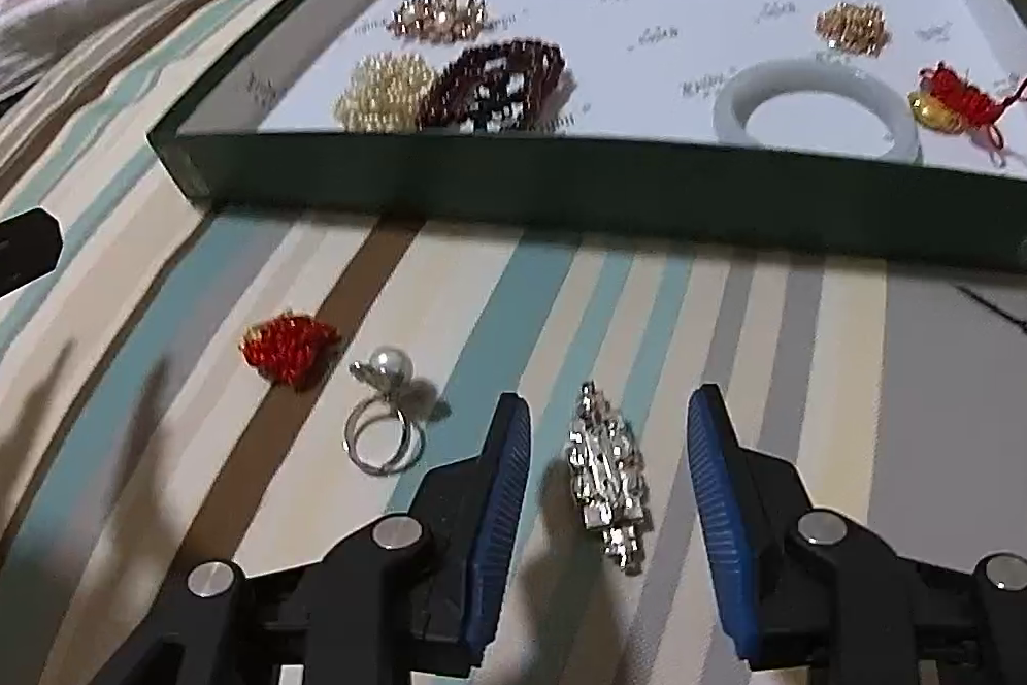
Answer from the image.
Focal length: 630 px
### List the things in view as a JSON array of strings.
["black gripper with blue pads", "sparkly silver jewellery piece", "silver ring with a pearl", "red beaded item", "green-sided box with white inside", "pale bangle", "dark beaded jewellery", "cream beaded jewellery", "pinkish beaded jewellery", "gold beaded jewellery", "red and gold charm", "striped cloth"]

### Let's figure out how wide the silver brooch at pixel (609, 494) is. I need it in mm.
16 millimetres

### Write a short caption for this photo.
Gripper reaching for jewellery on striped cloth

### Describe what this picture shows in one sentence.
A black gripper with blue-lined jaws is open around a sparkly silver piece of jewellery on a striped cloth, with a pearl ring and a red beaded item to the left and a green-sided box of jewellery behind.

